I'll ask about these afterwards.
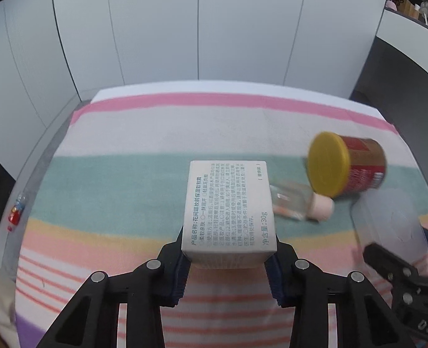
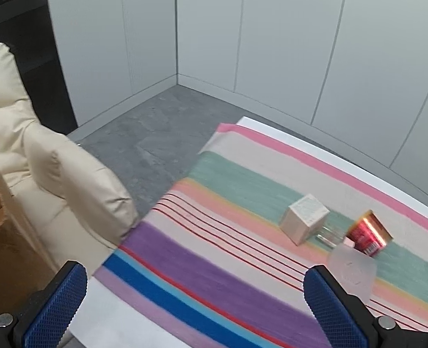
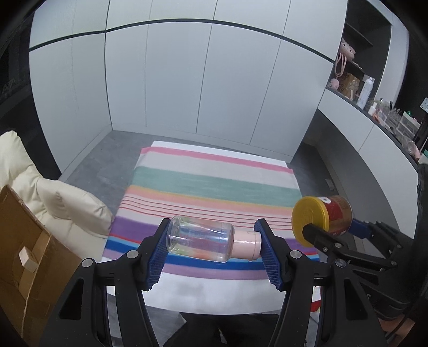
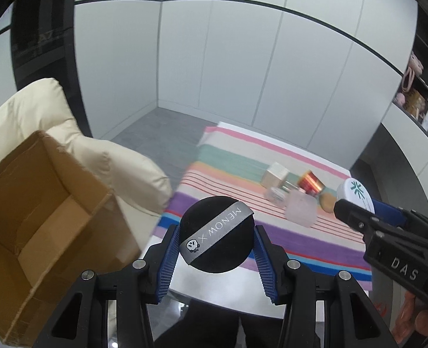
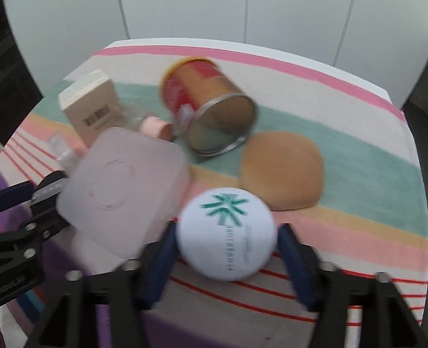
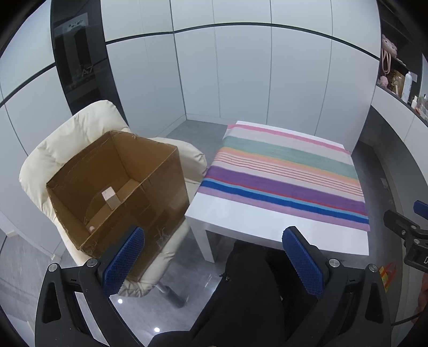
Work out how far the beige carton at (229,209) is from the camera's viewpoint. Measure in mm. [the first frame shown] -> 90
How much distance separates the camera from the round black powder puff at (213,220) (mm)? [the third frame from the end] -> 115
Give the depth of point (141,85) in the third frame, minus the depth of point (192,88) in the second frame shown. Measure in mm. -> -528
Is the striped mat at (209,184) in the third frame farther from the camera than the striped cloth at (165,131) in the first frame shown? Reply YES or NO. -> YES
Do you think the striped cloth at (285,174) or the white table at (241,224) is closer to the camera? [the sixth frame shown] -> white table
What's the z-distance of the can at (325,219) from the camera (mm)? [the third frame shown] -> 130
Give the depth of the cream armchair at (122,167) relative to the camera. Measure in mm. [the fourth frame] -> 360
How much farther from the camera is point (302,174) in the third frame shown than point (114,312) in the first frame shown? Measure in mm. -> 1323
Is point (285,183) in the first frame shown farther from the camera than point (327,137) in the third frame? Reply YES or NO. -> NO
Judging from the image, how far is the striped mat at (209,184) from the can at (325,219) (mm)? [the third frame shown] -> 386
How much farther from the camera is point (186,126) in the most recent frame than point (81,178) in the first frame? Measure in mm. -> 1512
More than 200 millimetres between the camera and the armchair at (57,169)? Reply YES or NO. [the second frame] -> YES
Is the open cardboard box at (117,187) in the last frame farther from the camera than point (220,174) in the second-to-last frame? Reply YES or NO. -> YES
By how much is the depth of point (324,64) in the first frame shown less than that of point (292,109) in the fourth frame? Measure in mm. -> 374
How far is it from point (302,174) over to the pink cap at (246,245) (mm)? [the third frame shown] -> 1529
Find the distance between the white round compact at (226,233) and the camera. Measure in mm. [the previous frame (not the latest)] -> 108
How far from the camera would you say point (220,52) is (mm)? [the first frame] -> 836
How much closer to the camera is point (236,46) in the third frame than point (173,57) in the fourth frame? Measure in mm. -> 387
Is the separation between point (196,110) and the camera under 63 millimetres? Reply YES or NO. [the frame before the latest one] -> NO
